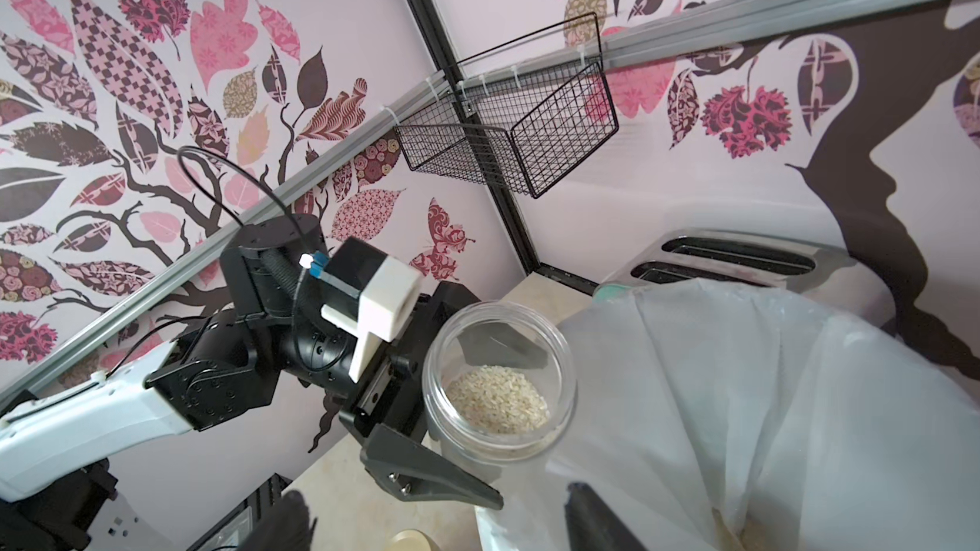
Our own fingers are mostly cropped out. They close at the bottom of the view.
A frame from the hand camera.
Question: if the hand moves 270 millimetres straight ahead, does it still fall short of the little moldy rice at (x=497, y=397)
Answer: No.

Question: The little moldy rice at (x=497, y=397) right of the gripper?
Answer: Yes.

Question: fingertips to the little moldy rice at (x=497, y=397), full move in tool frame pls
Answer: 35 millimetres to the right / 77 millimetres down / 125 millimetres forward.

